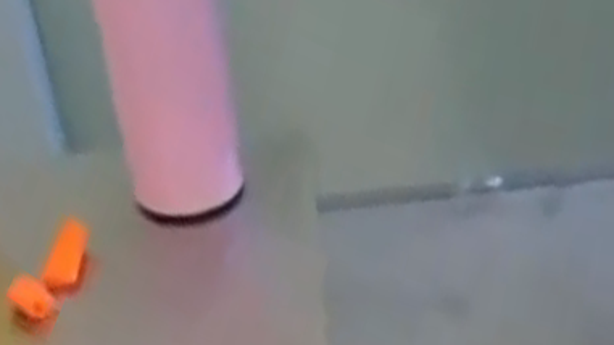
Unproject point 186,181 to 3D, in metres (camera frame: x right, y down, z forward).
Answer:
(-0.069, 0.005, 0.641)

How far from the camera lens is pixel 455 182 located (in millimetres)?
2238

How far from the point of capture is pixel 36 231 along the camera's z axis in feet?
6.060

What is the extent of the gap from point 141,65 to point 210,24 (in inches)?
1.75

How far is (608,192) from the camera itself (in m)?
1.820

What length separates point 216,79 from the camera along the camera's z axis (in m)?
0.614

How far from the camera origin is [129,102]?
2.048ft

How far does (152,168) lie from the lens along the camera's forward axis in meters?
0.638

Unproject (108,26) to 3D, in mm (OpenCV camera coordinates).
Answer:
(-106, -78, 607)

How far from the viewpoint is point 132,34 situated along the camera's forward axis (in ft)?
1.959

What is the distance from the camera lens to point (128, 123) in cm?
63.1

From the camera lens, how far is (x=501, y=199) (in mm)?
1937

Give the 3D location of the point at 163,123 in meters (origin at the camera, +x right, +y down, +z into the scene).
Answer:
(-0.079, -0.027, 0.619)
